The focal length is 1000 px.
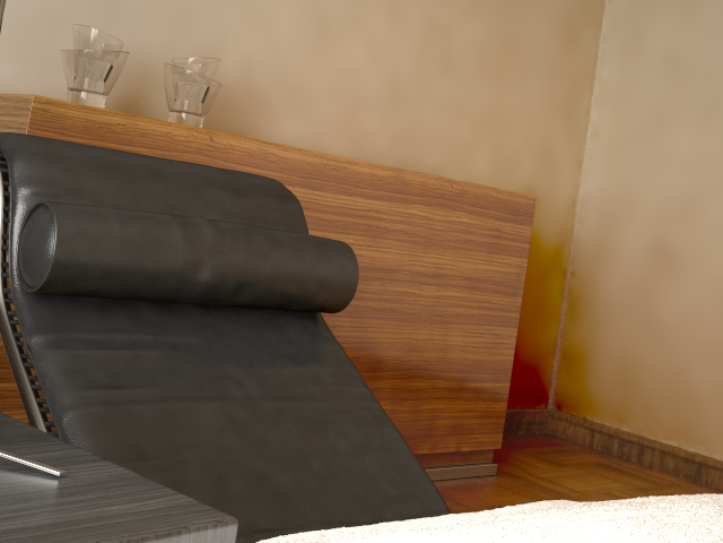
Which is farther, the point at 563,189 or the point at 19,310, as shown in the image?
the point at 563,189

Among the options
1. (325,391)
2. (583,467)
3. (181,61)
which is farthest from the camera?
(583,467)

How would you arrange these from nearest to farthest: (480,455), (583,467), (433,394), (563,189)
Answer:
(433,394) → (480,455) → (583,467) → (563,189)

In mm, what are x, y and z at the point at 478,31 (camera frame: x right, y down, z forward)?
(426, -875, 3563)

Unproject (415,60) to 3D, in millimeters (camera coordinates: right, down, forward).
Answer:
(183, -725, 3388)

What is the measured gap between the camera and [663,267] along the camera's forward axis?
374 centimetres

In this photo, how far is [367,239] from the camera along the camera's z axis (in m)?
2.78

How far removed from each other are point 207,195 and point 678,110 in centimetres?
251

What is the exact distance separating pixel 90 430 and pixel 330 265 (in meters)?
0.53

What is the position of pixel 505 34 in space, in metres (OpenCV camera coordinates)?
(0.54, -0.89, 3.66)

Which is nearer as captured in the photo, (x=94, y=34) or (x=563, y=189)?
(x=94, y=34)

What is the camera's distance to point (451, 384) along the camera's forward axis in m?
3.08

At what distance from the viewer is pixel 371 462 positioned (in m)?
1.56

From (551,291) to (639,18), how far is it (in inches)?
45.7

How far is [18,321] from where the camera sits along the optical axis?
4.82 feet

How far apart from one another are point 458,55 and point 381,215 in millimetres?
983

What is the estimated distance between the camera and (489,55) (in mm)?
3618

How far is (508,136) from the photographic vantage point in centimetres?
374

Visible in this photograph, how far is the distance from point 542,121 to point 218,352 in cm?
254

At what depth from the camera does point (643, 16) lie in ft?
12.7

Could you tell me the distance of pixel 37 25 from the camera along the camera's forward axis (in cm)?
255

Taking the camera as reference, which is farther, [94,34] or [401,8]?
[401,8]

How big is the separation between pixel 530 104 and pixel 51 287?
267cm
